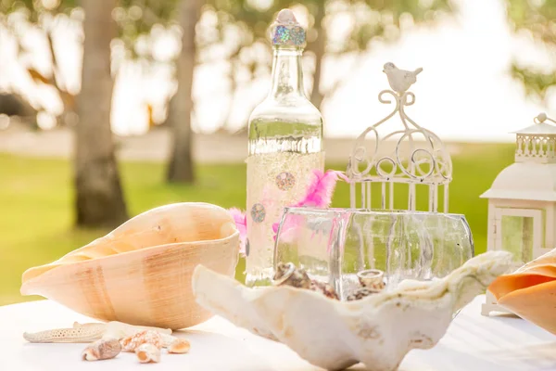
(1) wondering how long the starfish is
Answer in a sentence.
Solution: The overall length of the starfish works out to 5.4 inches.
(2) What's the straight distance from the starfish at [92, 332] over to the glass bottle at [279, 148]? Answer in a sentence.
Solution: The straight-line distance between the starfish at [92, 332] and the glass bottle at [279, 148] is 12.2 inches.
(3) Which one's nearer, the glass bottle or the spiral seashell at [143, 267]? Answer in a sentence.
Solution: Looking at the glass bottle and the spiral seashell at [143, 267], what sits nearer the lens is the spiral seashell.
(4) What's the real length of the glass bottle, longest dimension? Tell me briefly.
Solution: The estimated length of the glass bottle is 11.8 inches.
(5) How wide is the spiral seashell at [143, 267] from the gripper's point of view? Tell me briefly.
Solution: Measured across, the spiral seashell at [143, 267] comes to 4.3 inches.
